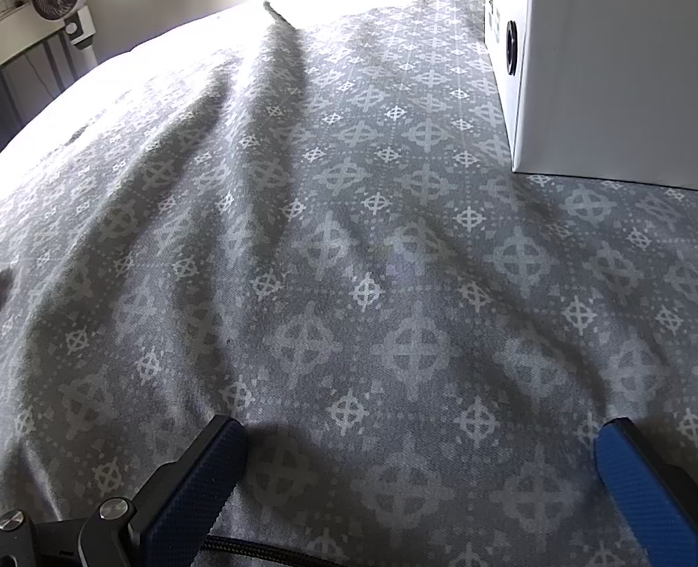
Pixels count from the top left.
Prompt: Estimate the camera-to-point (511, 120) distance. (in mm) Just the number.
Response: 178

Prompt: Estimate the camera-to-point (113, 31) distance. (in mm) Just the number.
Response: 1198

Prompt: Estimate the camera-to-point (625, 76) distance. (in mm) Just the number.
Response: 128

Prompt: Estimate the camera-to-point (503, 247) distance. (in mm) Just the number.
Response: 148

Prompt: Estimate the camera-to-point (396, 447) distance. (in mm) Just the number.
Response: 110

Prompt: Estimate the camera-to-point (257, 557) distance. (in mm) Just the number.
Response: 96

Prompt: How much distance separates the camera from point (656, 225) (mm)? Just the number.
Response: 146

